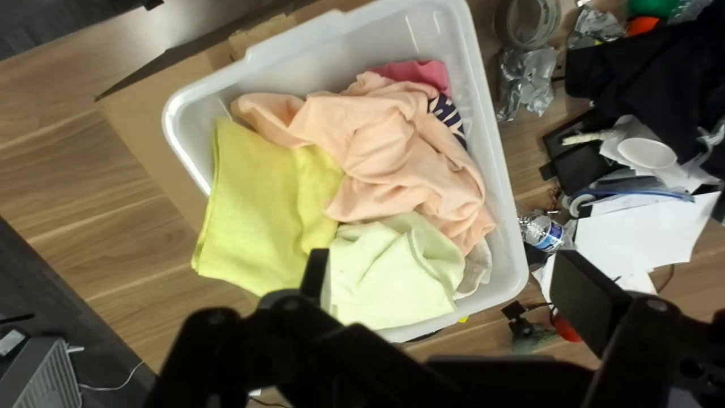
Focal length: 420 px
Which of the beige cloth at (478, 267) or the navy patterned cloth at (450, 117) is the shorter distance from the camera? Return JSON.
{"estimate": "navy patterned cloth"}
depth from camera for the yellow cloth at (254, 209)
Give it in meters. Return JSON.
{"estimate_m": 0.388}
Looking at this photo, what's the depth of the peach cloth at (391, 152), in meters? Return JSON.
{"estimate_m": 0.405}
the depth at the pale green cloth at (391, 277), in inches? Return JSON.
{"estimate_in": 16.7}
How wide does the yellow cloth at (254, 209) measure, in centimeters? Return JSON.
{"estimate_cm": 13.2}
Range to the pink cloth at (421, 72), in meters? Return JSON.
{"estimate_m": 0.418}
